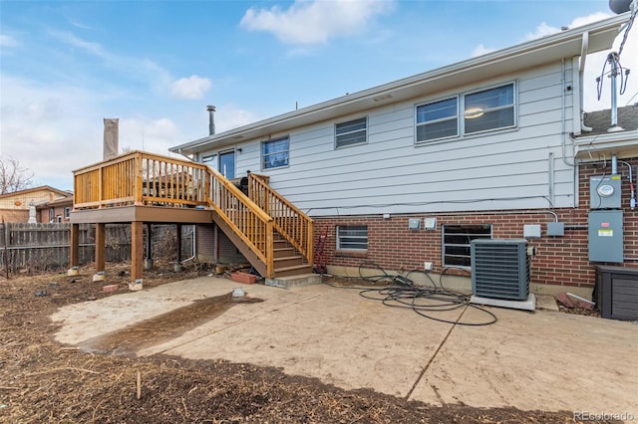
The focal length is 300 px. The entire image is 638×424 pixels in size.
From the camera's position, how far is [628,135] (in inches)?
161

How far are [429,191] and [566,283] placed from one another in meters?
2.64

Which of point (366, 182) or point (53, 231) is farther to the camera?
point (53, 231)

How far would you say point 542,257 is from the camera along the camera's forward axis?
4.93 m

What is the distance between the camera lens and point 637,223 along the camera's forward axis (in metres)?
4.32

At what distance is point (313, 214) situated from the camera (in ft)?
25.7

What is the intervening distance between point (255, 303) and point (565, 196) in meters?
5.24

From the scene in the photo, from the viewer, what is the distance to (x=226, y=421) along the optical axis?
186 cm

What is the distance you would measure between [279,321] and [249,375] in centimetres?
147

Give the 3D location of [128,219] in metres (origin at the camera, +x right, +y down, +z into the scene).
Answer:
(-3.81, 0.15, 5.99)

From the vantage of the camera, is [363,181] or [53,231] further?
[53,231]

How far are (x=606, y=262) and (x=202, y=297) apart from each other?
21.0 ft

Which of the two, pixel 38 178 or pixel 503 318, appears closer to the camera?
pixel 503 318

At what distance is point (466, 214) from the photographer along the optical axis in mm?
5688

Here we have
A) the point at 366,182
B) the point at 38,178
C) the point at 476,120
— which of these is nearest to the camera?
the point at 476,120

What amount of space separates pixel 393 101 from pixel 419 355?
5310 millimetres

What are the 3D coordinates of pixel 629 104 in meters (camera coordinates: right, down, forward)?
(7.58, -2.64, 7.33)

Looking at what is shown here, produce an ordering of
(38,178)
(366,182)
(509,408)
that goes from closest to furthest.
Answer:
1. (509,408)
2. (366,182)
3. (38,178)

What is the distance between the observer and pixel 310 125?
311 inches

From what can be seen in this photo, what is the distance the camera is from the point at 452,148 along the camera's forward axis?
5820 millimetres

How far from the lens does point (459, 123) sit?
18.9 ft

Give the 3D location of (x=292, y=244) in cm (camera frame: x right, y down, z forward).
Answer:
(-63, 78, 722)

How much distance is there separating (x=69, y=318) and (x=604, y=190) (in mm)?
7827
